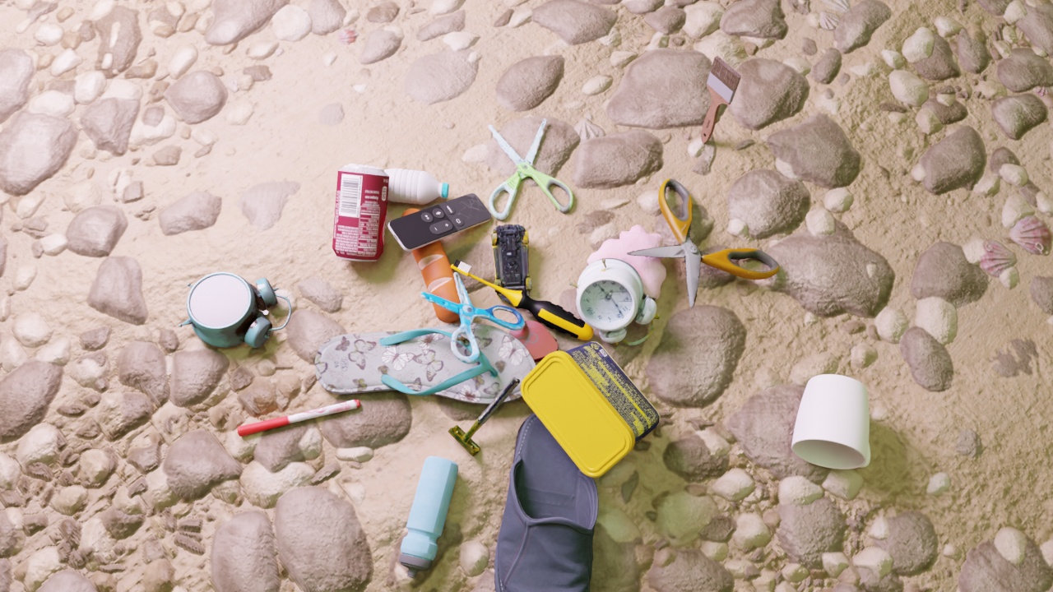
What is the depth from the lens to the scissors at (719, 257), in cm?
97.7
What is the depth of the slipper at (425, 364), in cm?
89.7
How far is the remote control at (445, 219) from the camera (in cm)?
96.2
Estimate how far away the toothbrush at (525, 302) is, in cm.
93.9
